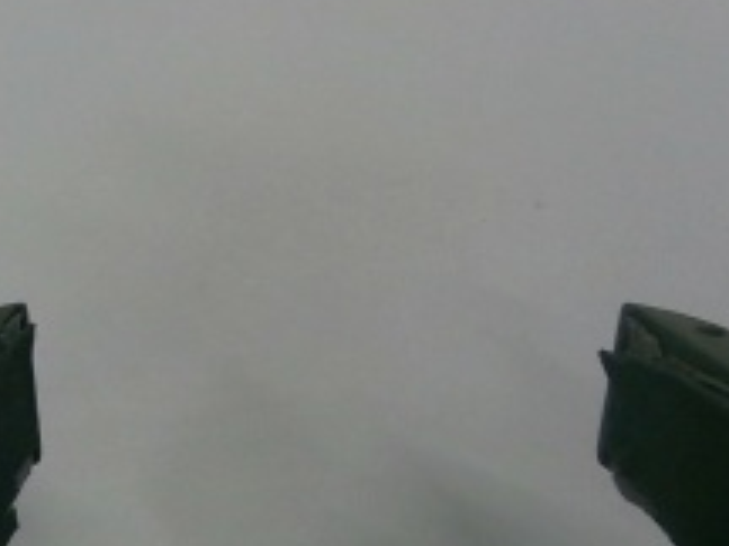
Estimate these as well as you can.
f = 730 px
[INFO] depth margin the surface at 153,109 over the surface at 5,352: 88 mm
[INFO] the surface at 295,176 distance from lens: 159 mm
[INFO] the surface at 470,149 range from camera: 170 mm
